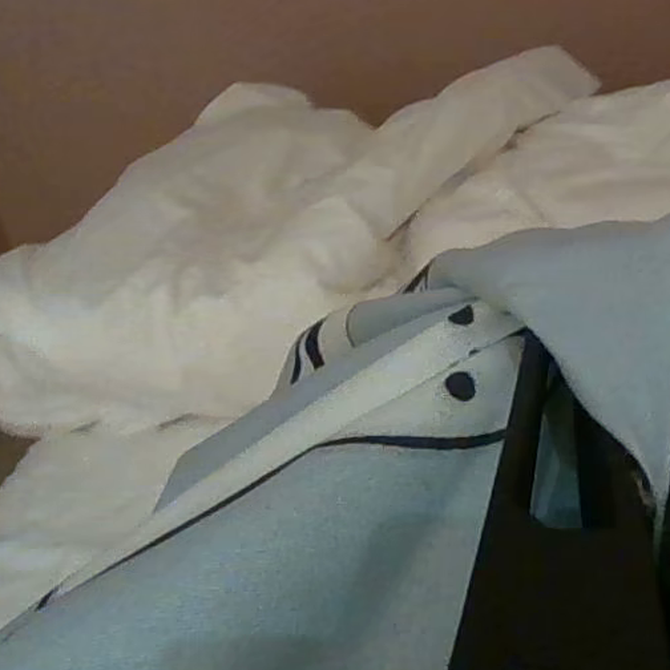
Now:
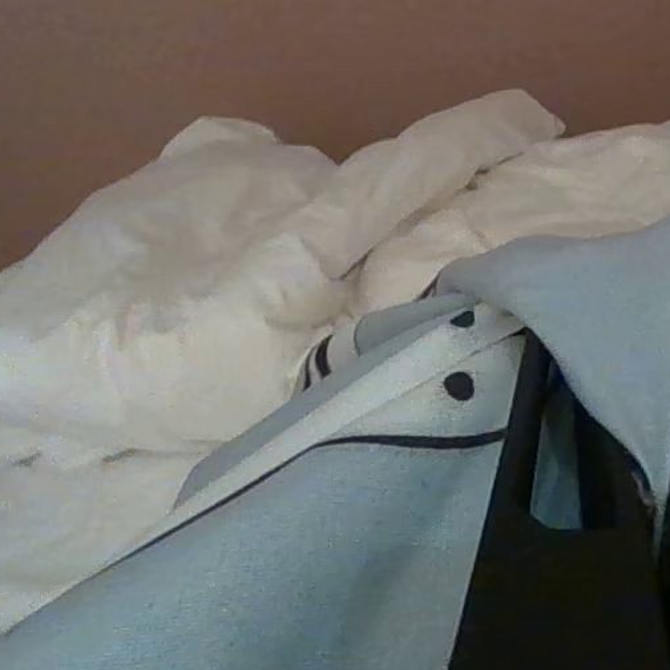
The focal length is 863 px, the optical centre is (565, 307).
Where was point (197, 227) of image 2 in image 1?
[241, 193]
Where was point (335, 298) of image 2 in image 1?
[383, 260]
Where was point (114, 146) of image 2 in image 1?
[145, 117]
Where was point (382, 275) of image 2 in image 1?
[428, 236]
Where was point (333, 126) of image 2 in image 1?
[372, 86]
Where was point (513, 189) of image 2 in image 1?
[553, 147]
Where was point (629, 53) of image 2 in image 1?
[660, 8]
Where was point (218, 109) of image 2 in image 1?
[252, 74]
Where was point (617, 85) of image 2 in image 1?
[648, 41]
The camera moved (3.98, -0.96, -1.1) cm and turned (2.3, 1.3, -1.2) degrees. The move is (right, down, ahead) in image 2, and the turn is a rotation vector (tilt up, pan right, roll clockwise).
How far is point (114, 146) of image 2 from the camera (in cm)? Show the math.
In image 1: (145, 117)
Lens distortion: small
Corrected for the turn = (145, 117) rotated by (-2.3, -1.3, 1.2) degrees = (128, 142)
Shift in x = 128 − 114 = 14 px
Pixels from centre = 128 − 565 = -437 px
Depth = (focal length × move right − pixels from centre × move ahead) / shift = (863 × 3.98 − (-437) × (-1.1)) / 14 = (3434.74 − 480.7) / 14 = 2954.04 / 14 = 211.0 cm
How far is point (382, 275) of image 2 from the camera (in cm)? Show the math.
In image 1: (428, 236)
Lens distortion: small
Corrected for the turn = (428, 236) rotated by (-2.3, -1.3, 1.2) degrees = (409, 268)
Shift in x = 409 − 382 = 27 px
Pixels from centre = 409 − 565 = -156 px
Depth = (focal length × move right − pixels from centre × move ahead) / shift = (863 × 3.98 − (-156) × (-1.1)) / 27 = (3434.74 − 171.6) / 27 = 3263.14 / 27 = 120.9 cm
